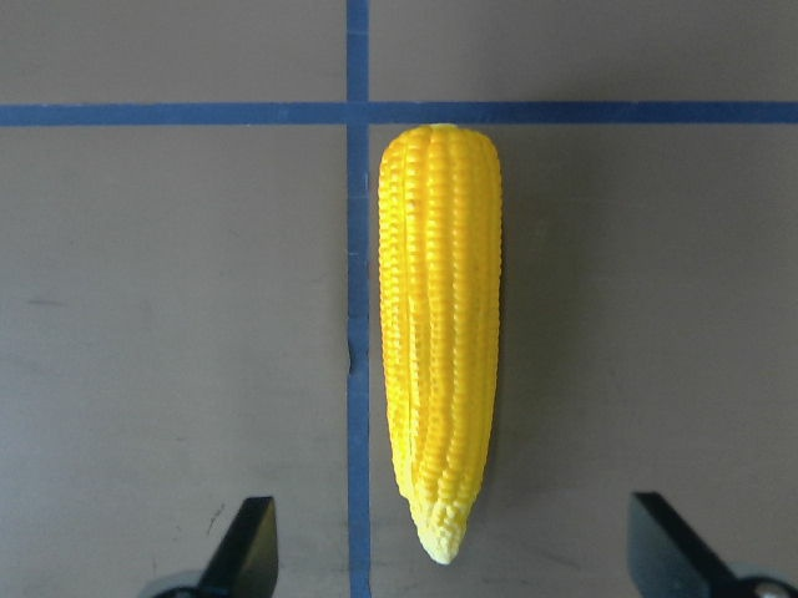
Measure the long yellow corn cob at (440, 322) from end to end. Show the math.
True size ≈ 18.6 cm
Edge pixels: (440, 125), (440, 562)
Size in the image = 562 − 125 = 437 px
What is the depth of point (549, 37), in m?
0.26
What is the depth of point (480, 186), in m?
0.23
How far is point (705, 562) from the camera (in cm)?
11.2
